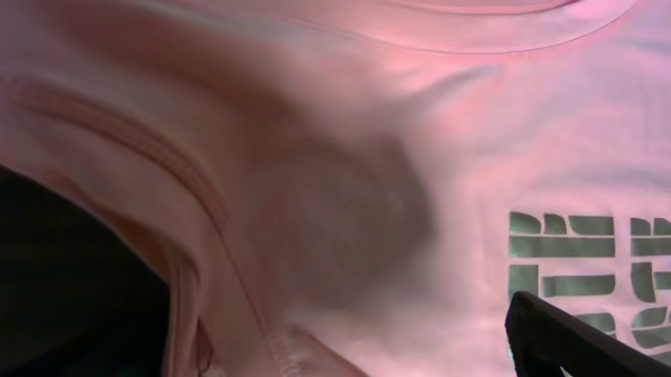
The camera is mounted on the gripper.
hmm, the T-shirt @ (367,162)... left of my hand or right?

right

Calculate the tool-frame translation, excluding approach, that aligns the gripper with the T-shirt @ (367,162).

Right 0.4 in, then up 1.1 in

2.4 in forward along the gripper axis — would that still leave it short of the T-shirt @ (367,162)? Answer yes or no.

No

